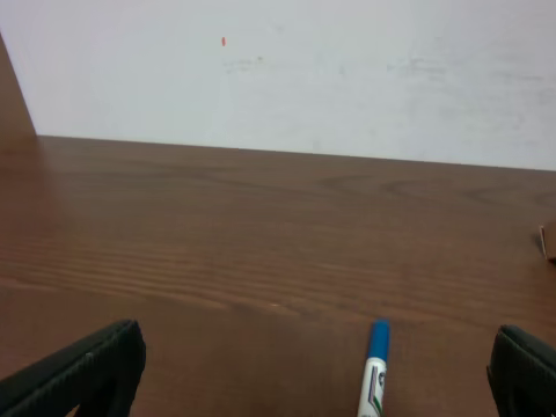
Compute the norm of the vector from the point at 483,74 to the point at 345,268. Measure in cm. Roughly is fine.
They're about 36 centimeters apart.
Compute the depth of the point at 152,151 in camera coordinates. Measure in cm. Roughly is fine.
I'd estimate 65 centimeters.
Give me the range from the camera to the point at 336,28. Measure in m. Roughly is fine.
Close to 0.53 meters.
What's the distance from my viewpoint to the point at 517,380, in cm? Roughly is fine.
I'd estimate 8 centimeters.
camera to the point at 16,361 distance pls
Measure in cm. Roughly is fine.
It's 30 centimeters away.
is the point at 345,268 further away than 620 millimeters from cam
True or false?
false
